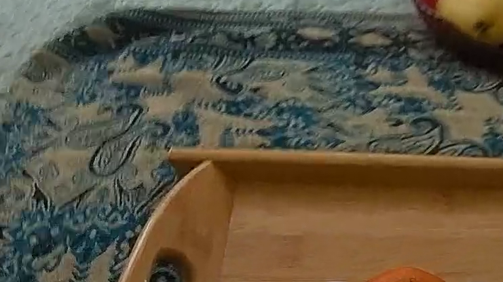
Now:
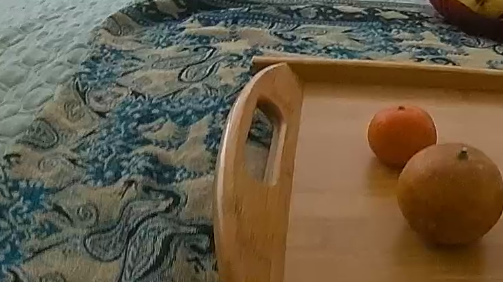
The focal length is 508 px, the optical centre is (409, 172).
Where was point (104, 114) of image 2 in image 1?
[1, 231]
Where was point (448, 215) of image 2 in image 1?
out of view
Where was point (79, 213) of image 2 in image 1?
out of view
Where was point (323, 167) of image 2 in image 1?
out of view
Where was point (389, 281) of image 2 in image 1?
out of view
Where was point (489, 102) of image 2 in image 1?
[481, 211]
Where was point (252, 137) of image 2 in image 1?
out of view
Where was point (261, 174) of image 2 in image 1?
out of view
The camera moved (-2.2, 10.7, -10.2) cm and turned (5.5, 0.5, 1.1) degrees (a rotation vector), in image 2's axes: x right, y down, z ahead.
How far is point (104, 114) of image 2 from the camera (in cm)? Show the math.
Same point in image 1: (1, 231)
Lens distortion: too large to triangulate
Estimated depth: about 33.0 cm
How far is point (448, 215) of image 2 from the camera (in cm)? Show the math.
Same point in image 1: out of view, so can't triangulate
Estimated depth: about 23.0 cm
